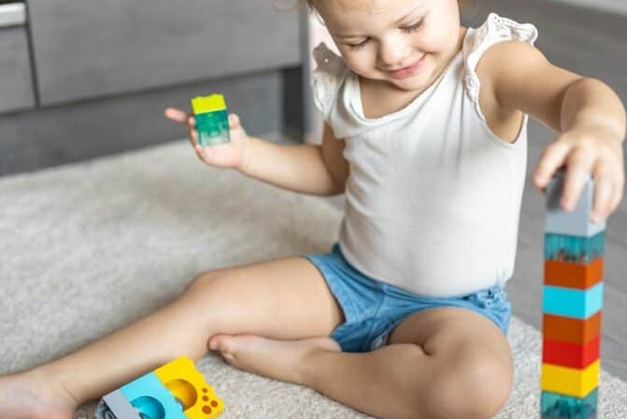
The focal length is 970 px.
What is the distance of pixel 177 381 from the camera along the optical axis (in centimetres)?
102

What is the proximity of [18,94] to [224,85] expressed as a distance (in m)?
0.40

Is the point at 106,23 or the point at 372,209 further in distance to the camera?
the point at 106,23

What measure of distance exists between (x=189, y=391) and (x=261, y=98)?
0.96 m

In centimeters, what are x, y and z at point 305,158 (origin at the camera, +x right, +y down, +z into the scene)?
(-1, -6, 119)

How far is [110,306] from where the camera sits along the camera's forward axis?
1.26 m

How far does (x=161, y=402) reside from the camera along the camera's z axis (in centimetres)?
98

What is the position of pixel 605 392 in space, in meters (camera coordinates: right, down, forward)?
(0.31, 0.20, 1.05)

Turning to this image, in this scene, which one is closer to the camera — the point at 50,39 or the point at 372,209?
the point at 372,209

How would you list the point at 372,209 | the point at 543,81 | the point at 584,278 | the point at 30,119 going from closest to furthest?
1. the point at 584,278
2. the point at 543,81
3. the point at 372,209
4. the point at 30,119

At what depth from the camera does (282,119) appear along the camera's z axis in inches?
75.7

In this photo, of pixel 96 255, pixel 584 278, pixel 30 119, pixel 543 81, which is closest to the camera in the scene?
pixel 584 278

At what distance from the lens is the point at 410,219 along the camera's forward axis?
3.44ft

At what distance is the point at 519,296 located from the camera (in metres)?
1.27

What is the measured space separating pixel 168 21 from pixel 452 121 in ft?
2.75

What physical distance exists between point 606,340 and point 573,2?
1.90m

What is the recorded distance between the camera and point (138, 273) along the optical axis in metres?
1.35

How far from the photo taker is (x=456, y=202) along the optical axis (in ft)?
3.35

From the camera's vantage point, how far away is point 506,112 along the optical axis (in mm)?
967

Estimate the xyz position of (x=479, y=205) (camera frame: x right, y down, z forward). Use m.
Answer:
(0.18, 0.00, 1.02)

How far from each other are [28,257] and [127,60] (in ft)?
1.47

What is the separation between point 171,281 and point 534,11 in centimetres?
178

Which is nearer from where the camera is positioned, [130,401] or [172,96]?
[130,401]
